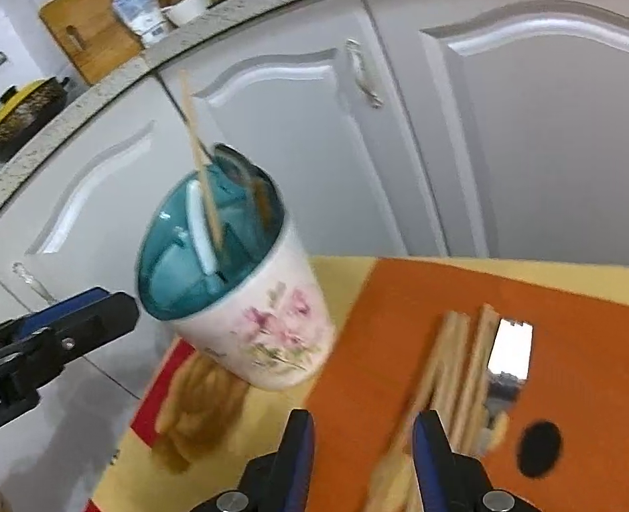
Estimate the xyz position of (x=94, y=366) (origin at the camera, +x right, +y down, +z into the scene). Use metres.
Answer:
(-0.407, 0.183, 0.658)

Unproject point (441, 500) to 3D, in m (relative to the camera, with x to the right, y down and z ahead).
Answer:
(0.026, 0.051, 0.073)

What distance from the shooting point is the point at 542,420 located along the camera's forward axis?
20.7cm

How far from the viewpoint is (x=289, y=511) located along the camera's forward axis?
0.237ft

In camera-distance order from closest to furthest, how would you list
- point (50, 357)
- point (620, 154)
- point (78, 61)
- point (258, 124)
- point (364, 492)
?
point (50, 357), point (364, 492), point (620, 154), point (258, 124), point (78, 61)

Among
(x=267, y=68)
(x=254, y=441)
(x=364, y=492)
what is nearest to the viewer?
(x=364, y=492)

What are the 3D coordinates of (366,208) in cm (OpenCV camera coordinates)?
(9.5, -8.9, 75.7)

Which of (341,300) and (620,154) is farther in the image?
(620,154)

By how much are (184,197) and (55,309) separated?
0.147m

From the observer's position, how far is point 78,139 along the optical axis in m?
0.612

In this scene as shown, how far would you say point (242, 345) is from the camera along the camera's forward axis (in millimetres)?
262

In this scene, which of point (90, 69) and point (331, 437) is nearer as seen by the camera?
point (331, 437)

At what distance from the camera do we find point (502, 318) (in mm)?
271

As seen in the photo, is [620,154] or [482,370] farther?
[620,154]

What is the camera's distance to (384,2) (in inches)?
17.57

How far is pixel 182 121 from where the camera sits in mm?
790

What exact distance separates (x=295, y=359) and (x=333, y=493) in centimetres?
9.9

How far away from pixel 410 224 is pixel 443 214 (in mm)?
75

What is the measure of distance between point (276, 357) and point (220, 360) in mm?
41

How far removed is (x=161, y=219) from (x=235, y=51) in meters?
0.428

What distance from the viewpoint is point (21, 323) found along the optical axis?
0.178 m

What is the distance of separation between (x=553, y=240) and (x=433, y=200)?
0.688 feet

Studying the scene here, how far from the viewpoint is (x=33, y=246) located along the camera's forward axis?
1.847ft
